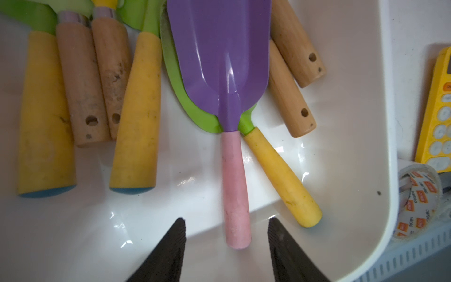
If I put my fingers on the right side of the yellow handle at <298, 200>, from the camera's view, are they between the yellow handle at <298, 200> and the purple shovel? -> no
If I crop a thin strip at a time from the left side, which of the purple shovel or the yellow handle at <298, 200> stays in the picture longer? -> the yellow handle
